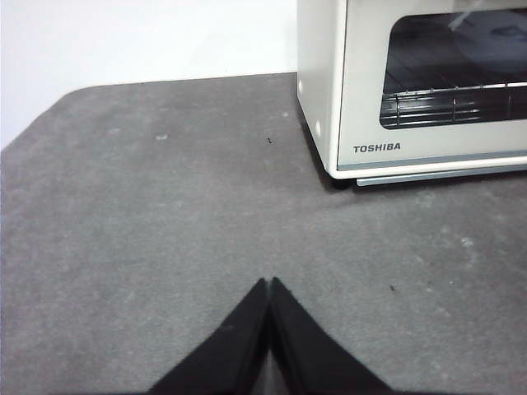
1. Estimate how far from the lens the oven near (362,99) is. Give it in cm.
30.3 cm.
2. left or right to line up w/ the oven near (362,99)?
Right.
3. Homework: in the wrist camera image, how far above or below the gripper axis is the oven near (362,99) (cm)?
Up by 4.0 cm.
